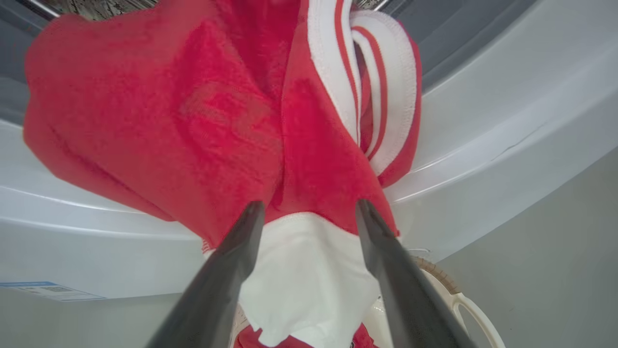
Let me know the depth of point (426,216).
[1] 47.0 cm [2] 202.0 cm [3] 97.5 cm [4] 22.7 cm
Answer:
4
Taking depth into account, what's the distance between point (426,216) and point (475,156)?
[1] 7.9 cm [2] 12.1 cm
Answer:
1
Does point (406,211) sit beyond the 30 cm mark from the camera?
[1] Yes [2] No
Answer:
2
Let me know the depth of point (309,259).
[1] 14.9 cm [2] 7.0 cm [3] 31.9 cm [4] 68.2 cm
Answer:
1
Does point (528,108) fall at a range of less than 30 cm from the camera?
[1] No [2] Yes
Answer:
2
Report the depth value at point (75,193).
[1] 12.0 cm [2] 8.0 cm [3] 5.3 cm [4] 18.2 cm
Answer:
4
